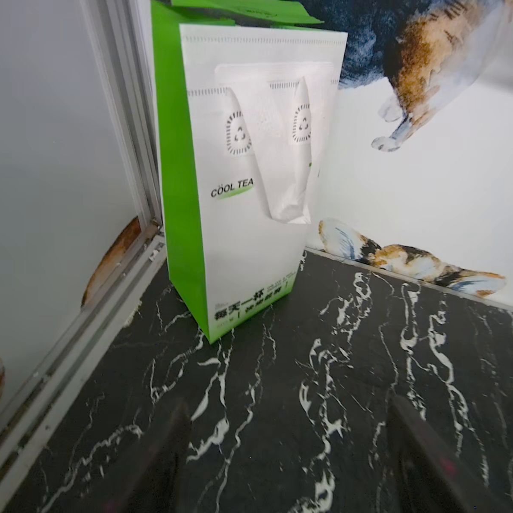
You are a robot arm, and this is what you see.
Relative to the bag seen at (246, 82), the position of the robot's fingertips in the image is lower.
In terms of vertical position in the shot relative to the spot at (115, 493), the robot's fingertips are further up.
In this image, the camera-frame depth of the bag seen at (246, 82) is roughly 0.171 m.
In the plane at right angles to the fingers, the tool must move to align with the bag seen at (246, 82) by 0.026 m to the left and 0.094 m up.
